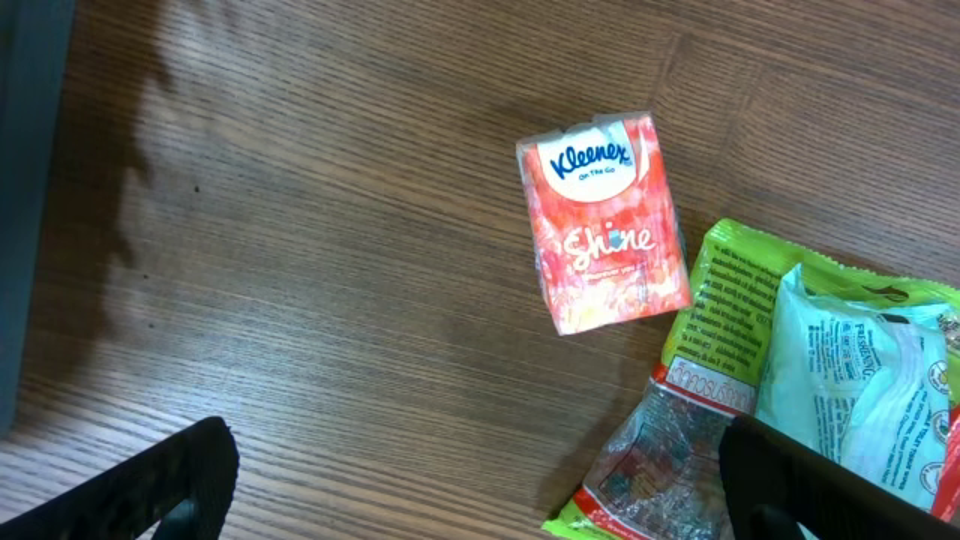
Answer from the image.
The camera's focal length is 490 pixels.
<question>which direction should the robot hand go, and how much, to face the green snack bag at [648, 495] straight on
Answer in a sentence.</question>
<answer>The alignment correction needed for the green snack bag at [648, 495] in the tool frame is 75 millimetres to the right and 112 millimetres down.</answer>
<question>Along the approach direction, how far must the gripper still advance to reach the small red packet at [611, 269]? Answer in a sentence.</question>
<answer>The remaining forward travel before the fingers are even with the small red packet is 92 millimetres.</answer>
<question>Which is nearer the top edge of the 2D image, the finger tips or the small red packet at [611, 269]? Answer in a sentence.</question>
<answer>The small red packet at [611, 269] is closer to the top edge than the finger tips.</answer>
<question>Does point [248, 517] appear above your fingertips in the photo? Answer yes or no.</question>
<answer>No.</answer>
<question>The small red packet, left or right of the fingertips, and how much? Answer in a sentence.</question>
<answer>In the left-right direction, the small red packet is displaced from the claw by 48 millimetres to the right.</answer>
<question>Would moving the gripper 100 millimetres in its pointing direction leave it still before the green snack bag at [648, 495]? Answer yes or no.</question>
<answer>No.</answer>
